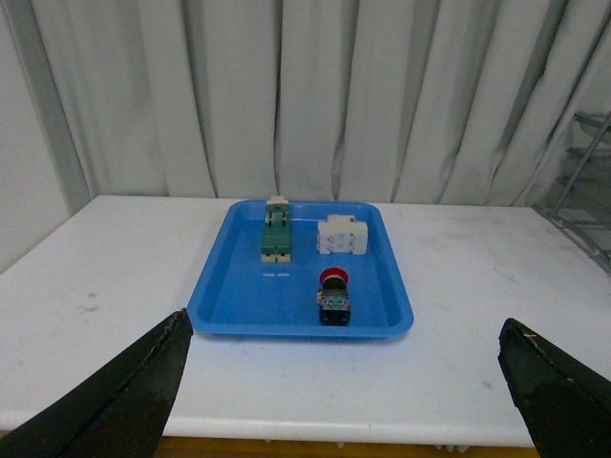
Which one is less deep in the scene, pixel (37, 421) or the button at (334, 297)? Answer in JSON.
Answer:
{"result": "pixel (37, 421)"}
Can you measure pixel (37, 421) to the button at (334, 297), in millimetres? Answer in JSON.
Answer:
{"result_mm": 411}
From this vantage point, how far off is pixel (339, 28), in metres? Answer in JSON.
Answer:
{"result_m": 0.565}
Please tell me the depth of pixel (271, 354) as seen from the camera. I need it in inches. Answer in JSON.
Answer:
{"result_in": 16.9}
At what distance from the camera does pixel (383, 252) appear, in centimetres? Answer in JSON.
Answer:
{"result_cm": 55.6}
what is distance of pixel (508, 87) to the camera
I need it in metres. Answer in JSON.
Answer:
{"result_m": 0.608}
